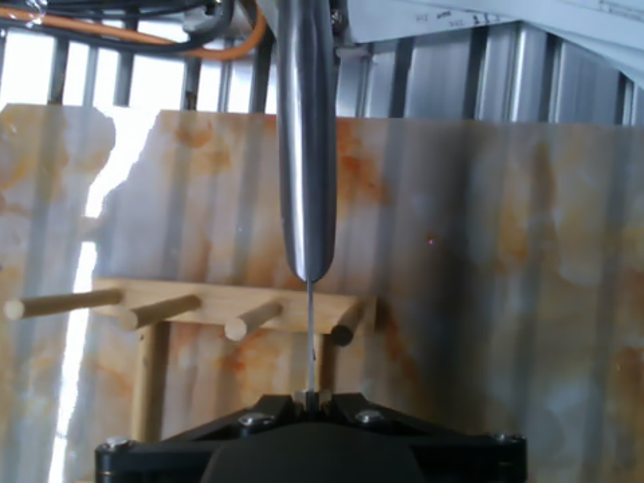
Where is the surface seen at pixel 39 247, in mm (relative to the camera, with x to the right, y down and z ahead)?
(-166, 4, 357)

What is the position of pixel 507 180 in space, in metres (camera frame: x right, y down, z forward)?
(0.101, -0.033, 0.331)

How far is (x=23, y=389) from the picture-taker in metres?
0.356

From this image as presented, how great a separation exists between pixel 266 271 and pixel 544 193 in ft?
0.520

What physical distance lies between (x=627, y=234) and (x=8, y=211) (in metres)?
0.350

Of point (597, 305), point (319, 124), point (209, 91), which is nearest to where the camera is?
point (319, 124)

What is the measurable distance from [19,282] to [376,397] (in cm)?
21.8

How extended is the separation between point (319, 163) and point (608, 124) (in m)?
0.234

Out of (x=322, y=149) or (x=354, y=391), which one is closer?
(x=322, y=149)

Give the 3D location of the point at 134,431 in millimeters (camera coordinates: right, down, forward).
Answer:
(-106, 107, 346)

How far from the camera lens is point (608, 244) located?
0.325 m

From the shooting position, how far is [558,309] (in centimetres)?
32.6

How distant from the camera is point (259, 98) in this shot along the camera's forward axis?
1.139ft

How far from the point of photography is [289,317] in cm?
33.3

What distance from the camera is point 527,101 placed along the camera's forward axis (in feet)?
1.089

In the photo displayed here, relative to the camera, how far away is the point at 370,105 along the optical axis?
341mm

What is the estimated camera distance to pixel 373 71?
13.43 inches

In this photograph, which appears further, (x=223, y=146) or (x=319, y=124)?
(x=223, y=146)

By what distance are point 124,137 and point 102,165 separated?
0.068 feet

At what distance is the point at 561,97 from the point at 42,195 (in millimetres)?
300

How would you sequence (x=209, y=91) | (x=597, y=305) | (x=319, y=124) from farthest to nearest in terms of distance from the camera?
(x=209, y=91) > (x=597, y=305) > (x=319, y=124)

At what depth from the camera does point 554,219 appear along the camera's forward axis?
32.8cm
